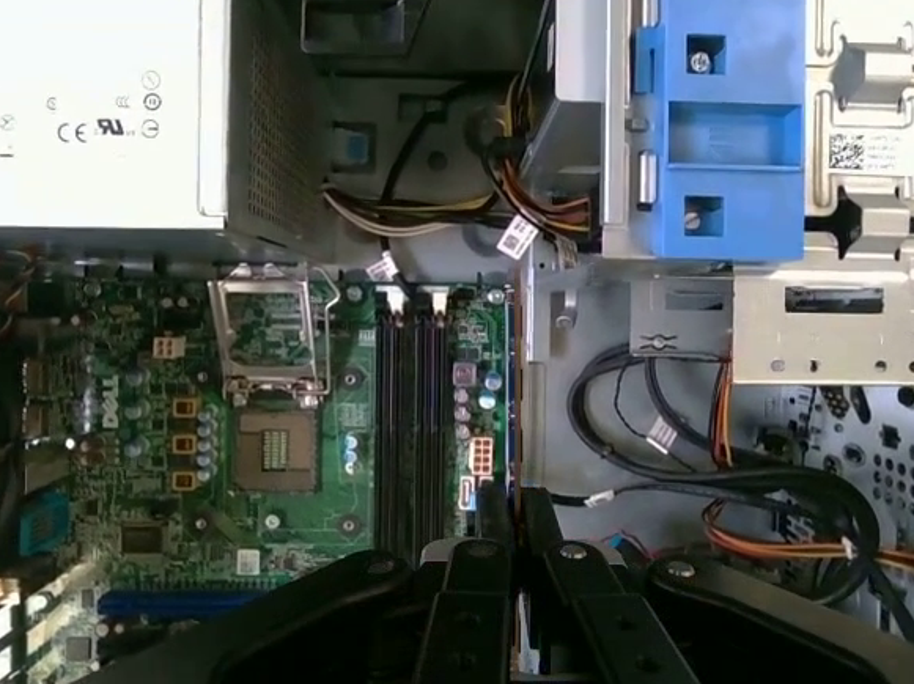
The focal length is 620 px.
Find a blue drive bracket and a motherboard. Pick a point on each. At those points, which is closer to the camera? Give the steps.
Blue drive bracket: pixel (719, 66), depth ~ 16.8 cm
Motherboard: pixel (210, 491), depth ~ 31.5 cm
Depths: 16.8 < 31.5
Closer to the camera: blue drive bracket
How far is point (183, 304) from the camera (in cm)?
30.3
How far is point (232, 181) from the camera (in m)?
0.177
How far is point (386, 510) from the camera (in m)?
0.313
